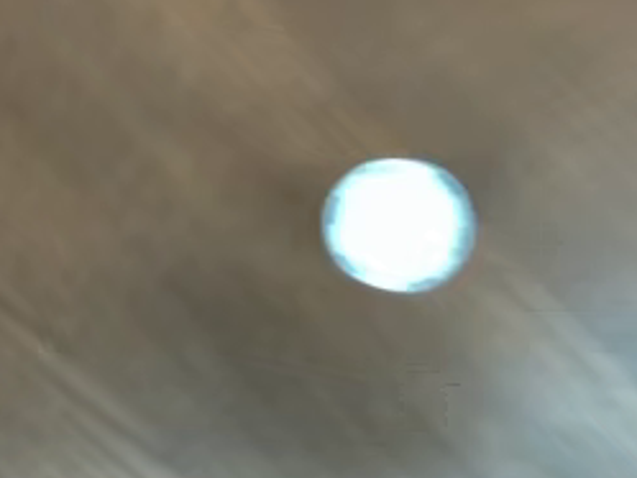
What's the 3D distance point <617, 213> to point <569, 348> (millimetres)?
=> 60 mm
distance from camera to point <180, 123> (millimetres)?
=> 370 mm
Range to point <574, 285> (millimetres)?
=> 342 mm
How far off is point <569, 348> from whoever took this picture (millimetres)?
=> 340 mm
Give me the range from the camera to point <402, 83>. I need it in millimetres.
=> 359 mm
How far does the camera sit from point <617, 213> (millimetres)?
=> 343 mm
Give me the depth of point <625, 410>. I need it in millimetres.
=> 335 mm
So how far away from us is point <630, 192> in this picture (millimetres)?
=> 343 mm
